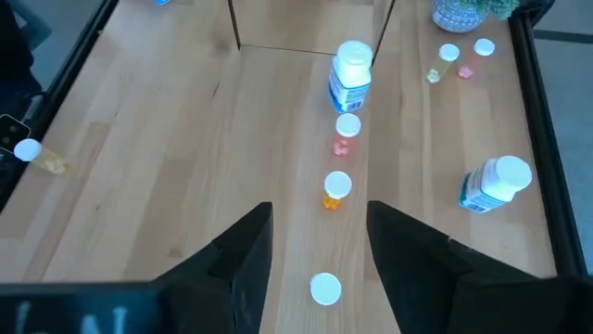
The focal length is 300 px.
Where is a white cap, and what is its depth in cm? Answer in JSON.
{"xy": [326, 287], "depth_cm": 26.1}
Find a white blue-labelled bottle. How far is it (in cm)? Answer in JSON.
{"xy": [353, 59], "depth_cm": 33.2}
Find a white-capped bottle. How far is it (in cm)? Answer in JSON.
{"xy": [501, 177], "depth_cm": 32.7}
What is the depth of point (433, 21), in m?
0.538
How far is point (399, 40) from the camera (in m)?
0.520
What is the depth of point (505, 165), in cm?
33.2
